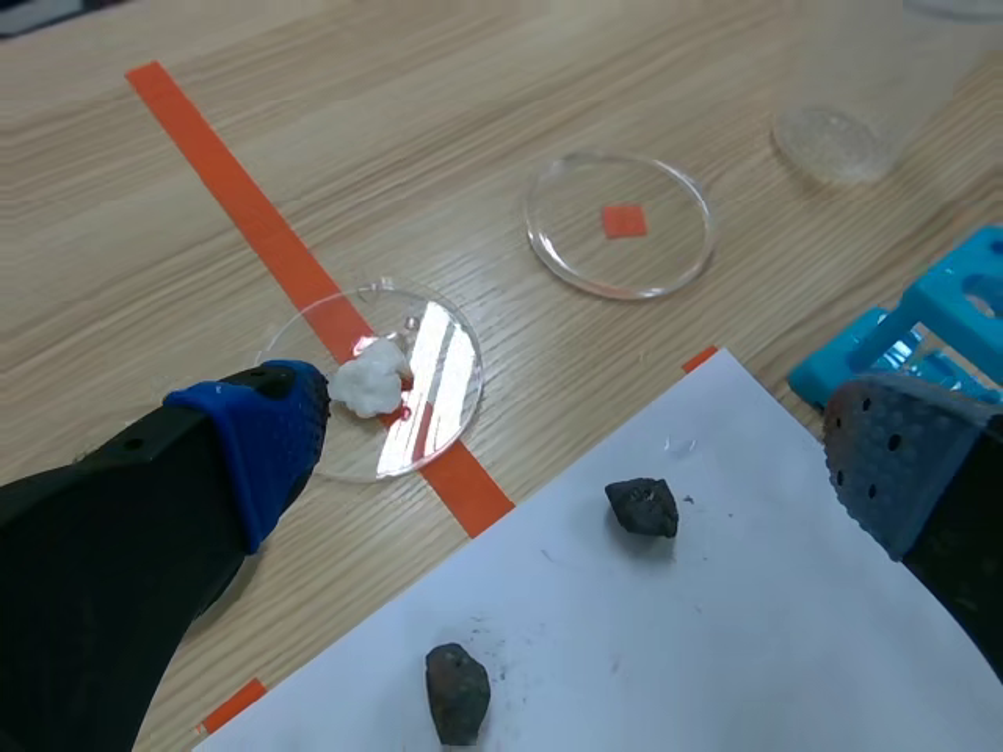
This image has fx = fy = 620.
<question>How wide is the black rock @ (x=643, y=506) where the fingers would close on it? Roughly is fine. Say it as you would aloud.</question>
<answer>one inch</answer>
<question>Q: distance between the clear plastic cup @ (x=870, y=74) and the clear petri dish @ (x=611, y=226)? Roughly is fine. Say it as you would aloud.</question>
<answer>five inches</answer>
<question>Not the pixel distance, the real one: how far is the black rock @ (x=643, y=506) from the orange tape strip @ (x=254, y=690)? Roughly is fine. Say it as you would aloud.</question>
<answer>six inches</answer>
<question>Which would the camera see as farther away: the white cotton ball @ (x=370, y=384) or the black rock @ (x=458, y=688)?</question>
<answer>the white cotton ball</answer>
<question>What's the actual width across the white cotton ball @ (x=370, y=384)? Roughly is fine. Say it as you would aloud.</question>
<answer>one inch</answer>
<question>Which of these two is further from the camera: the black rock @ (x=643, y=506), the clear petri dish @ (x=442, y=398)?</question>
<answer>the clear petri dish</answer>
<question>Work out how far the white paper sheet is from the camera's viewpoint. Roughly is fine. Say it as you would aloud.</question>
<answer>eight inches</answer>
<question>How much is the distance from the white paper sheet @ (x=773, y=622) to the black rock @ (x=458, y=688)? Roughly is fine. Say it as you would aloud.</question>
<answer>four inches</answer>
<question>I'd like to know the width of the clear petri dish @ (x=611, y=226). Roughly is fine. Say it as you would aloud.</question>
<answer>four inches</answer>
